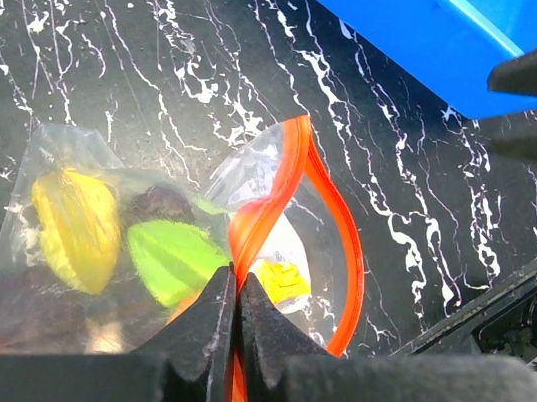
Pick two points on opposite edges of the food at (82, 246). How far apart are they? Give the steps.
Physical size: about 10.5 cm
Edge pixels: (69, 167), (90, 293)
Size in pixels = sqrt((90 - 69)^2 + (293 - 167)^2) = 128 px
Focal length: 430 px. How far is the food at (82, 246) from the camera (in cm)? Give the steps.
Distance from the camera = focal length * physical size / size in pixels = 430 * 10.5 / 128 = 35.3 cm
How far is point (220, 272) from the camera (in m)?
0.135
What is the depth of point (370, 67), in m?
0.471
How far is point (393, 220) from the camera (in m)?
0.465
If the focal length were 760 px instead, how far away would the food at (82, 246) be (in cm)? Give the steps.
Distance from the camera = focal length * physical size / size in pixels = 760 * 10.5 / 128 = 62.3 cm
